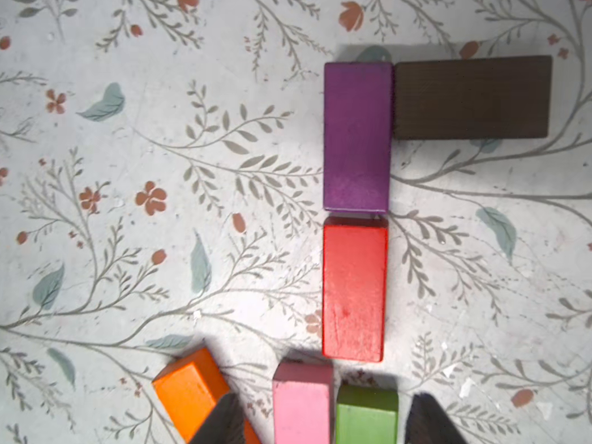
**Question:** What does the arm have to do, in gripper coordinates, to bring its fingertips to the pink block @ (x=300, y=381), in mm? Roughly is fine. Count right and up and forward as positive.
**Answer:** (-16, -68, 64)

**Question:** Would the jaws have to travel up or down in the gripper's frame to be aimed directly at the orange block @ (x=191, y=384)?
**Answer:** down

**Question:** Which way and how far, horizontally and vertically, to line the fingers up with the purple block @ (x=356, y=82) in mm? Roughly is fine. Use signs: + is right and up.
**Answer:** (9, 57)

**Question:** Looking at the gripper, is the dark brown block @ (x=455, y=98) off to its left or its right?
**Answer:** right

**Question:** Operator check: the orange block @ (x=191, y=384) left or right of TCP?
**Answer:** left

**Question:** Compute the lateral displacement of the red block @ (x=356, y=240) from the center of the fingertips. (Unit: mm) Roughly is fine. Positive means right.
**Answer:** 10

